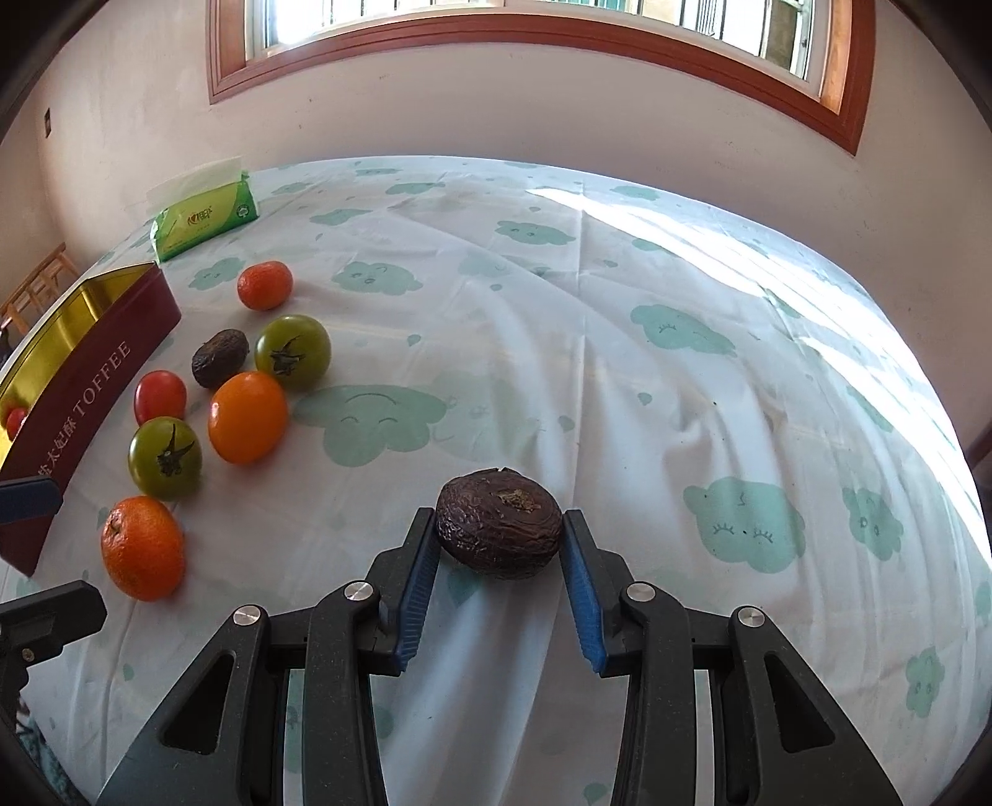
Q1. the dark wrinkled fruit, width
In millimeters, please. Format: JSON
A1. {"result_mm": 39}

